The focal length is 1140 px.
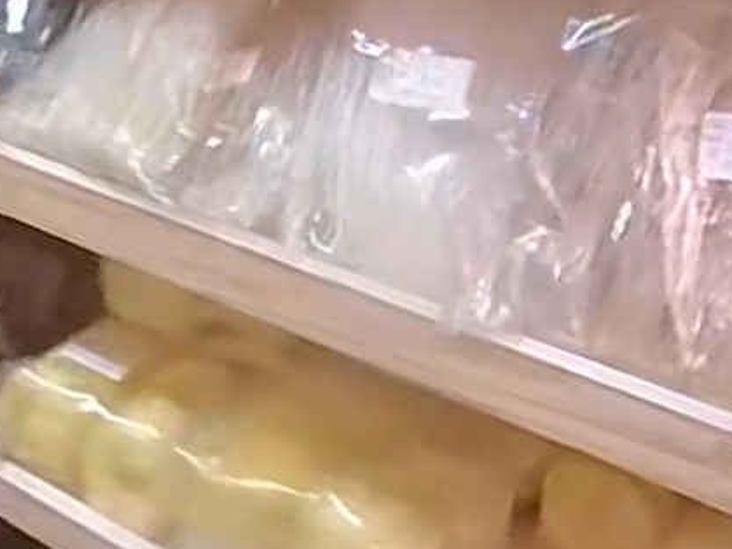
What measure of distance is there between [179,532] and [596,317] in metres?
0.377

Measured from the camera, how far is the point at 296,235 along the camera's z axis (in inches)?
25.38

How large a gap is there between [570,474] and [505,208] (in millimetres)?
348

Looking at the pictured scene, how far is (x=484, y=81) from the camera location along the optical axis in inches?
23.40

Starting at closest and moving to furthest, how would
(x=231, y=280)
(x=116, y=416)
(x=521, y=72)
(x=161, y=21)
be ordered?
(x=521, y=72) < (x=231, y=280) < (x=161, y=21) < (x=116, y=416)

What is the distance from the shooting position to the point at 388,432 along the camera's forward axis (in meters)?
0.809

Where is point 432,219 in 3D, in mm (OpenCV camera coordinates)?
(34, -28, 590)

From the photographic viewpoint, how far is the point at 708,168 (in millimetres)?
519

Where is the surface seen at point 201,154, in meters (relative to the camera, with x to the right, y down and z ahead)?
(-0.097, -0.071, 0.681)

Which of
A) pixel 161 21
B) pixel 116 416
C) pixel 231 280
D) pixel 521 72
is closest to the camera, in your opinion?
pixel 521 72

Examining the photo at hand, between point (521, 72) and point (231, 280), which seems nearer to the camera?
point (521, 72)

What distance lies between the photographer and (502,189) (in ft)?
1.838

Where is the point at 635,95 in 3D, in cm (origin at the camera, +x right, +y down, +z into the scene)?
(12.6, -8.4, 52.8)

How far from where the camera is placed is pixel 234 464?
2.518ft

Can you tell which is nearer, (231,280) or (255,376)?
(231,280)

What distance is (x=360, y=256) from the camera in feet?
2.025

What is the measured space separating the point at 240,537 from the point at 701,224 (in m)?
0.388

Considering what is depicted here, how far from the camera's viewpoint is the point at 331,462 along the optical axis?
30.42 inches

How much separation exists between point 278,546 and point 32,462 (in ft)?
0.841

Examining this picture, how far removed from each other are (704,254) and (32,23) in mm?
509

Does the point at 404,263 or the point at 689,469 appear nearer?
the point at 689,469

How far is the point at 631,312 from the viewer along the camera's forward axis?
54.6 cm

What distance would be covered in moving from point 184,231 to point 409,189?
0.143 metres
